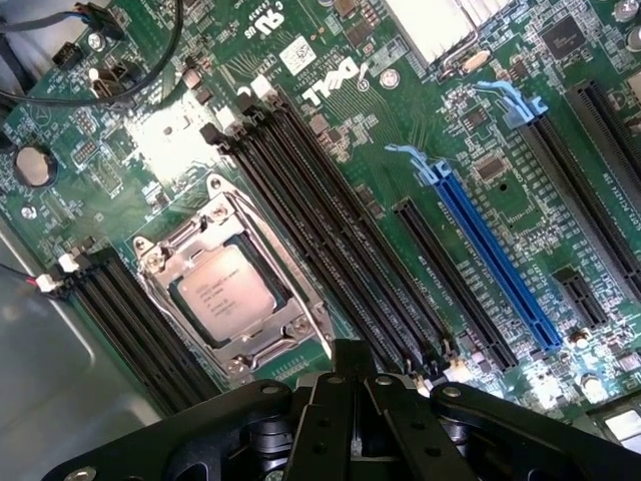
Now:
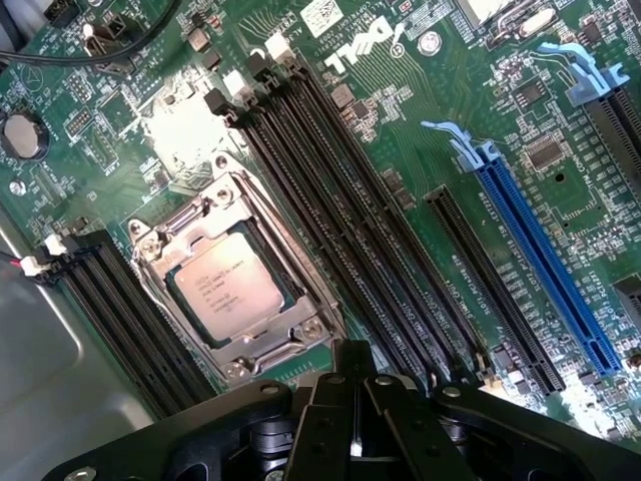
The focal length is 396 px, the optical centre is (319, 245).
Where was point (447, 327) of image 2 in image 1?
[418, 318]
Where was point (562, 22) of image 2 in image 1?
[496, 61]
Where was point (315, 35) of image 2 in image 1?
[293, 73]
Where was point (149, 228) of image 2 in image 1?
[153, 244]
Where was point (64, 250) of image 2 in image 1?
[77, 267]
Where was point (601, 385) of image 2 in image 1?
[548, 360]
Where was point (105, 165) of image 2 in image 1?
[110, 190]
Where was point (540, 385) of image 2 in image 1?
[497, 362]
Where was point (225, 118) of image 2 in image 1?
[219, 147]
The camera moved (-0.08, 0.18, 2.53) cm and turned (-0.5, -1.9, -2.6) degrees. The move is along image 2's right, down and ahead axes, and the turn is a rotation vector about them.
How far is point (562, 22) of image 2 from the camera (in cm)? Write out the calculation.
Same point in image 1: (496, 61)
Lens distortion: small
Without the rotation = (496, 61) rotated by (0.5, 1.9, 2.6) degrees = (521, 62)
Parallax in x = 521 - 562 = -41 px
Pixels from centre = 521 - 319 = 202 px
Depth = (focal length * move right - pixels from centre * move ahead) / parallax = (396 * (-0.08) - 202 * 2.53) / (-41) = (-31.68 - 511.06) / (-41) = -542.74 / (-41) = 13.2 cm
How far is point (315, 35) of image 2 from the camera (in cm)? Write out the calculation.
Same point in image 1: (293, 73)
Lens distortion: small
Without the rotation = (293, 73) rotated by (0.5, 1.9, 2.6) degrees = (314, 68)
Parallax in y = 68 - 35 = 33 px
Pixels from centre = 68 - 245 = -177 px
Depth = (focal length * move down - pixels from centre * move ahead) / parallax = (396 * 0.18 - (-177) * 2.53) / 33 = (71.28 - (-447.81)) / 33 = 519.09 / 33 = 15.7 cm
